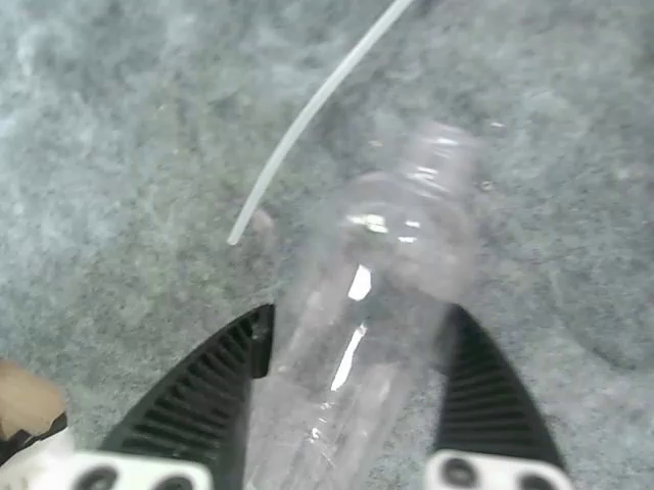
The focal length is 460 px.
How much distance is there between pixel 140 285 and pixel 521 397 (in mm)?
118

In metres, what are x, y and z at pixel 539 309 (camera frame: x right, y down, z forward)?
(0.062, 0.019, 0.141)

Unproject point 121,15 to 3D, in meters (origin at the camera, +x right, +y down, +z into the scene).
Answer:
(-0.061, -0.066, 0.132)

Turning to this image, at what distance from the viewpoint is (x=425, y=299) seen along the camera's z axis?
0.143 meters

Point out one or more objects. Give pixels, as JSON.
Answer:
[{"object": "clear bottle", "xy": [388, 246]}]

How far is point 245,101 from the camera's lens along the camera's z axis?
134 millimetres

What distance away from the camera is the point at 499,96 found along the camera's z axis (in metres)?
0.129

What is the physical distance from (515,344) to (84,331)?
14.2 centimetres

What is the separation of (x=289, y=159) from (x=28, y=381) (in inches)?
4.83

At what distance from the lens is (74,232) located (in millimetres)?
149

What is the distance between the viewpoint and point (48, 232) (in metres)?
0.150

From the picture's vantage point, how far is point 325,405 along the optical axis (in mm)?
154

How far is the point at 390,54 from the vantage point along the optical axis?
5.05 inches

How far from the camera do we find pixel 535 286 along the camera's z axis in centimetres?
14.0

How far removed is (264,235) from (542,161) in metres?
0.084
